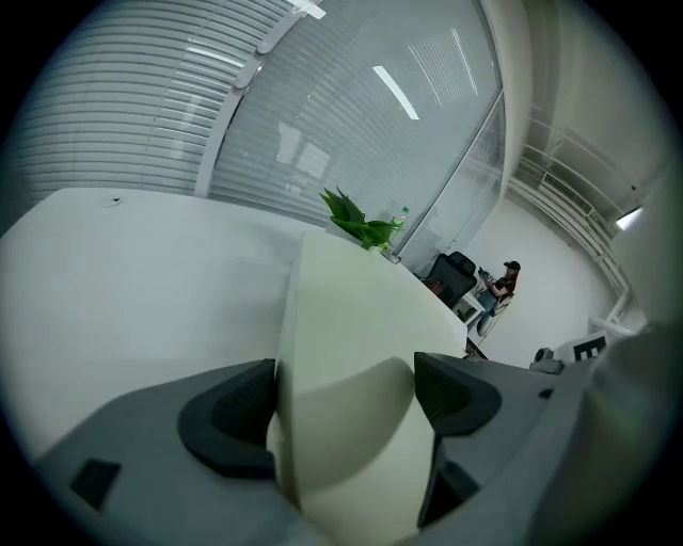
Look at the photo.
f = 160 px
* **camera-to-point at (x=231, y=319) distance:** 15.3 cm
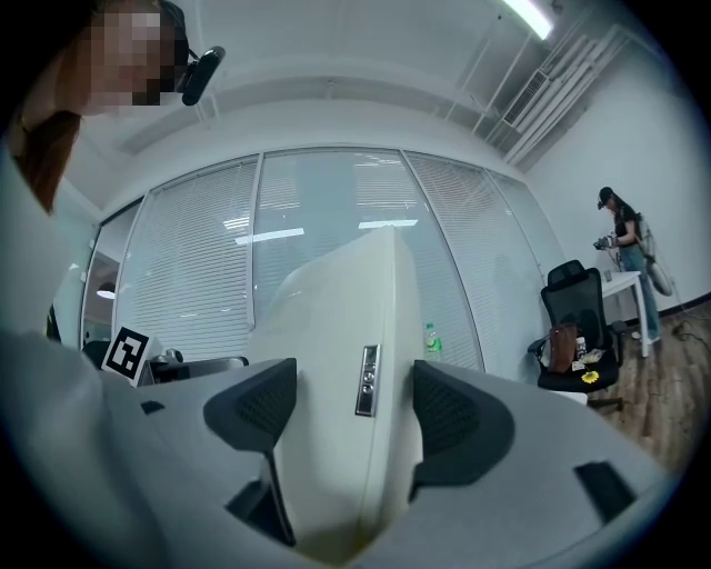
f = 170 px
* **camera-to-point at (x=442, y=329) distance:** 76.5 cm
